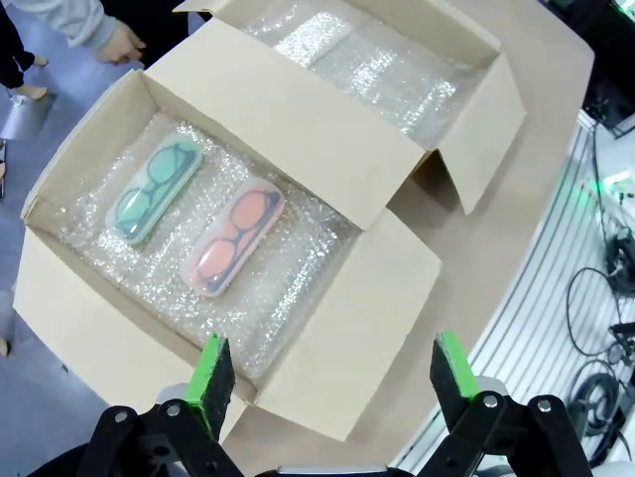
The longest measurement of the pale pink case at [221, 250] is around 6.6 inches.
Taking depth into account, the bubble wrap at [270, 295] and the pale pink case at [221, 250] are 3.2 inches apart.
